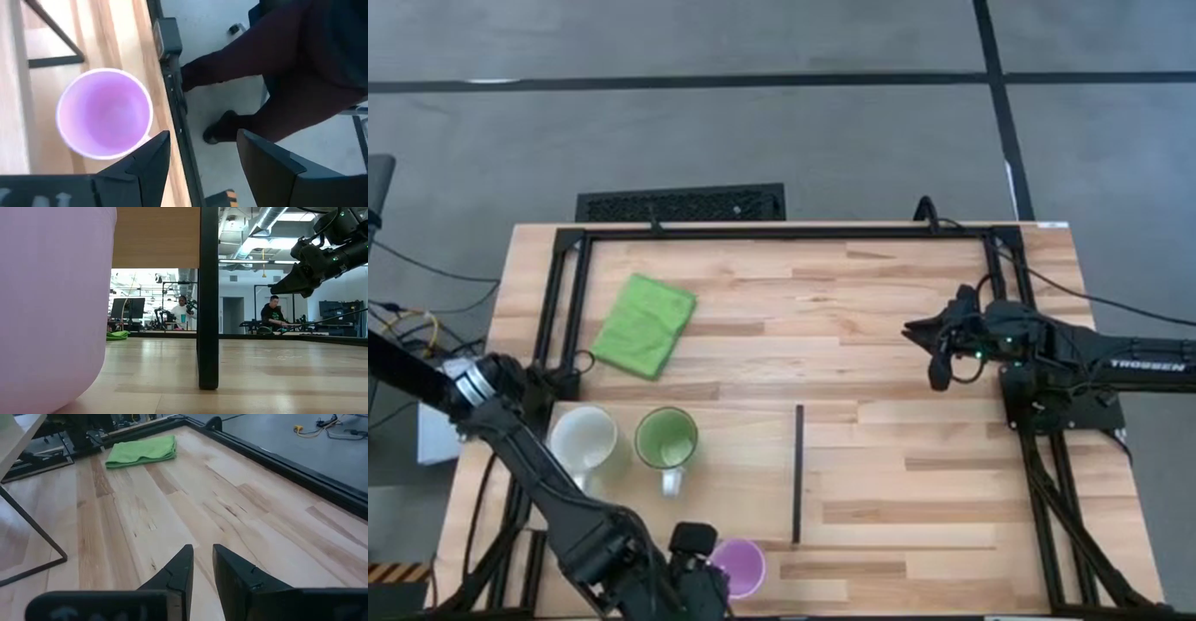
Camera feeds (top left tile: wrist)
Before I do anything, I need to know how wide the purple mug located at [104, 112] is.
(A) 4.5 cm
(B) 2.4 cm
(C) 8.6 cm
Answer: (C) 8.6 cm
